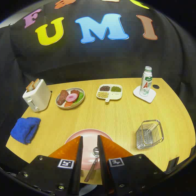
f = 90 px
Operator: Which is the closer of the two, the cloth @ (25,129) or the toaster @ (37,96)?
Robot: cloth
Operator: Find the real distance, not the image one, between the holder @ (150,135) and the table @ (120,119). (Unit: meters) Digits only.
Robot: 0.172
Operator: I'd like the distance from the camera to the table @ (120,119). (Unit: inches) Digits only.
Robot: 15.6
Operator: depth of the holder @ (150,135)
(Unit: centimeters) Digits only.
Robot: 29.8
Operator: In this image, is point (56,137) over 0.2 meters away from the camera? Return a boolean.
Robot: true
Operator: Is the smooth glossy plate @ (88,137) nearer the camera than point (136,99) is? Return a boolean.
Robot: true
